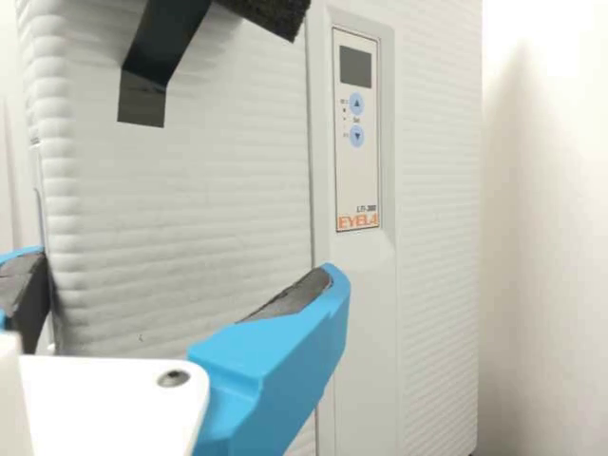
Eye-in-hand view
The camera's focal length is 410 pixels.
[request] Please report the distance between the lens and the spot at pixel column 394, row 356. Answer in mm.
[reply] 200 mm
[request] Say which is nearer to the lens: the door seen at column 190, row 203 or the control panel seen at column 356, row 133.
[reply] The door
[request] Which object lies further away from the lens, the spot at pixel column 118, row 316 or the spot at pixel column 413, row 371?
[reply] The spot at pixel column 413, row 371
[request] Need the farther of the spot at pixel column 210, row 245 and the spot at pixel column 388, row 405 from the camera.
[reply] The spot at pixel column 388, row 405
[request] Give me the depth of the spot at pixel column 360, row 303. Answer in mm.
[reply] 183 mm
